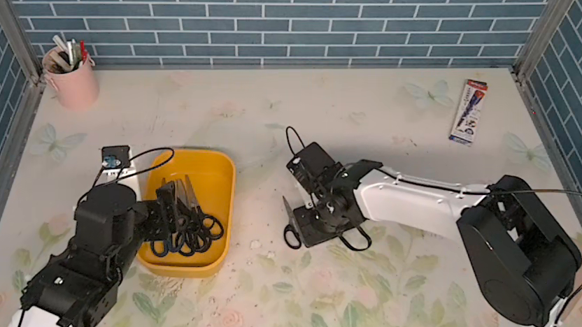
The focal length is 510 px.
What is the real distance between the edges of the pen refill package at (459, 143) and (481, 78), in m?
0.19
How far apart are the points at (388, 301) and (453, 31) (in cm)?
63.7
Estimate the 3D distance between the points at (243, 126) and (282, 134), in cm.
9.1
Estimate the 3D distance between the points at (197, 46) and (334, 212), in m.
0.64
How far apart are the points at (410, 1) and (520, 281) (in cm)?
74.3
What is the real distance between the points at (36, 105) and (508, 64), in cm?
113.6
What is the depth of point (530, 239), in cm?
55.1
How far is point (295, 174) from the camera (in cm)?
80.4
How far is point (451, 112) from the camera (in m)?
1.16
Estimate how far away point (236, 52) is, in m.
1.25
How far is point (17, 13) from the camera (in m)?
1.14
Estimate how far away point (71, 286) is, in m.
0.56
